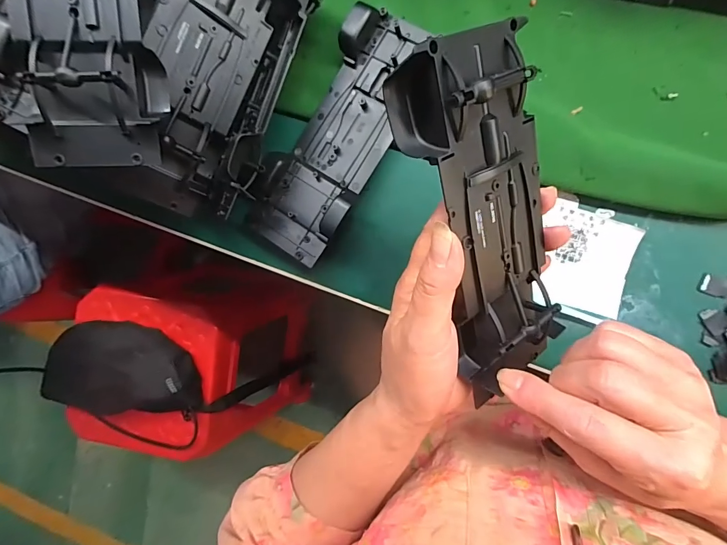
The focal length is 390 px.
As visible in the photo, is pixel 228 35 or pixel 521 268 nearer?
pixel 521 268

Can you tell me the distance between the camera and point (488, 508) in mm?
237

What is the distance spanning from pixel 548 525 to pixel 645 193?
0.22m

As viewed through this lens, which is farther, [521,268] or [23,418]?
[23,418]

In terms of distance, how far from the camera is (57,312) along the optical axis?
3.738 ft

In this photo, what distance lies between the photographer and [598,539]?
21.9cm

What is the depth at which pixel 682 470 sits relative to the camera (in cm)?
16.3

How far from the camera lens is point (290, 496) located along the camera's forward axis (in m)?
0.28

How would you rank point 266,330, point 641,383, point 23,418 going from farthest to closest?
point 23,418
point 266,330
point 641,383

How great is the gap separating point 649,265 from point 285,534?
0.33 m

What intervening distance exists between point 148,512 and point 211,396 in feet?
2.77

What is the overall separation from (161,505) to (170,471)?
0.342ft

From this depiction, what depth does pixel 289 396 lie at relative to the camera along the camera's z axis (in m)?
0.94

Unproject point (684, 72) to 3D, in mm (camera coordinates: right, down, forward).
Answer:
(227, -142, 274)

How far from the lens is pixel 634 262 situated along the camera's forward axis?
11.18 inches

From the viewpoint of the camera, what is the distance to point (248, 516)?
0.29 m

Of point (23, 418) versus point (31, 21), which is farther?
point (23, 418)

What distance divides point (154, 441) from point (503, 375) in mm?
648

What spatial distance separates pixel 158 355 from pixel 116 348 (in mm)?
60

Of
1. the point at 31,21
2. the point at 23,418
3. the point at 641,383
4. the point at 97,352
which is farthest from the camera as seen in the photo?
the point at 23,418

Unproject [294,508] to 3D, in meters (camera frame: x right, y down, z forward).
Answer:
(-0.048, 0.164, 0.269)

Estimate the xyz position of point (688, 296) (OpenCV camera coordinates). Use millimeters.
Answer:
(234, 18, 280)

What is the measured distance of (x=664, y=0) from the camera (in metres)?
0.27
